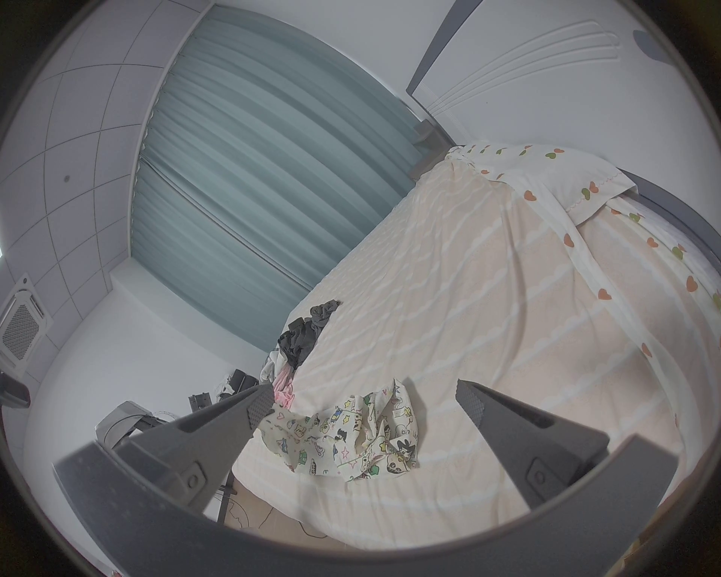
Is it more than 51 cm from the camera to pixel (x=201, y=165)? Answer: Yes.
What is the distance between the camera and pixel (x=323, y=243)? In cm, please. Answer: 168.5 cm.
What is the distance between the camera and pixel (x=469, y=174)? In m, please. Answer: 0.461 m.
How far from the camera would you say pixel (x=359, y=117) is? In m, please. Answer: 1.117 m.
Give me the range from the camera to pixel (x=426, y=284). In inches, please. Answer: 19.0 in.
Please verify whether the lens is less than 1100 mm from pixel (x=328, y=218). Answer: No.
